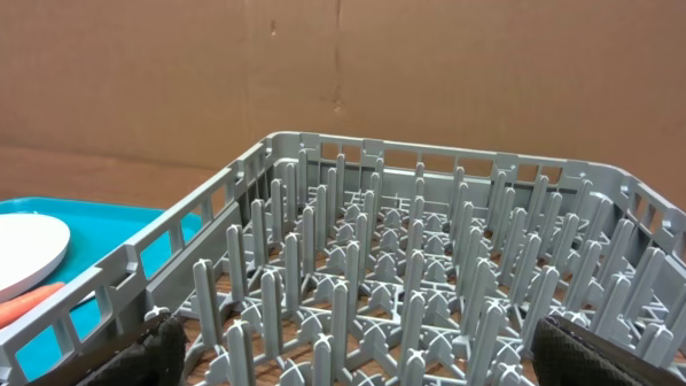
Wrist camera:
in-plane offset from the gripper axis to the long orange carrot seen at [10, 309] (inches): left: 11.6 and down: 5.7
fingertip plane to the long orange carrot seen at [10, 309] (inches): 6.7
